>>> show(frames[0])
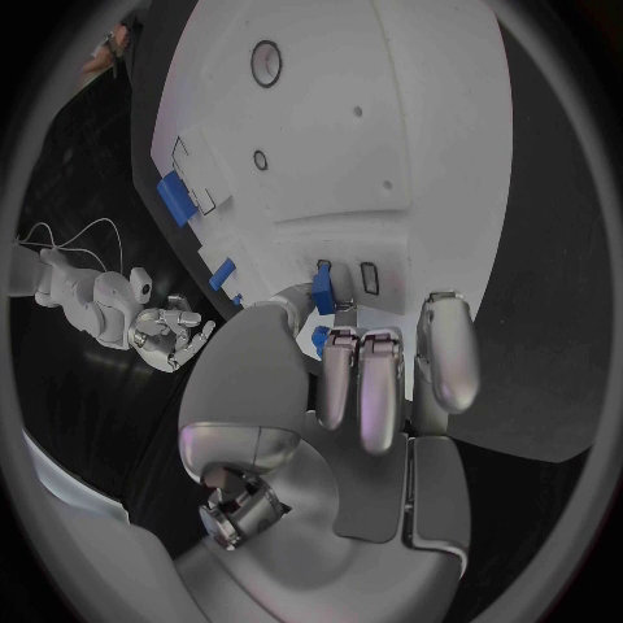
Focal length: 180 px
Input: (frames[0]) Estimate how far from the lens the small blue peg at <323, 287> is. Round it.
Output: ~12 centimetres
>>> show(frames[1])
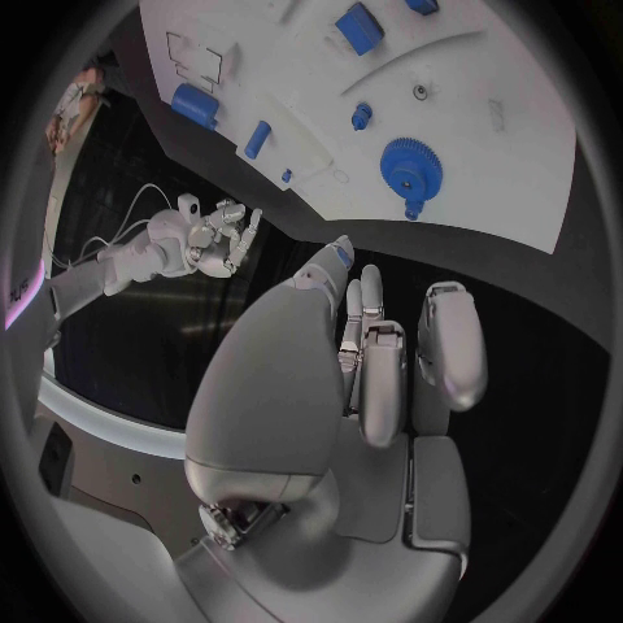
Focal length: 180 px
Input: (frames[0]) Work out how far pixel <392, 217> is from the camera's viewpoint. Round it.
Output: ~9 centimetres
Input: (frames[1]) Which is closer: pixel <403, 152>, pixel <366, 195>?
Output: pixel <403, 152>
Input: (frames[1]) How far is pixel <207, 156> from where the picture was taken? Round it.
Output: ~33 centimetres
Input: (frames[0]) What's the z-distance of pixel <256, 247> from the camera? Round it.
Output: ~19 centimetres
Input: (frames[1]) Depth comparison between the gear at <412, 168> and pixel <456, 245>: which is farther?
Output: pixel <456, 245>
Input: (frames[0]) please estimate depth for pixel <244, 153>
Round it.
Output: ~10 centimetres
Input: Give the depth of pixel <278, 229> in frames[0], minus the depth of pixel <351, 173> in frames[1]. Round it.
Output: -6 centimetres
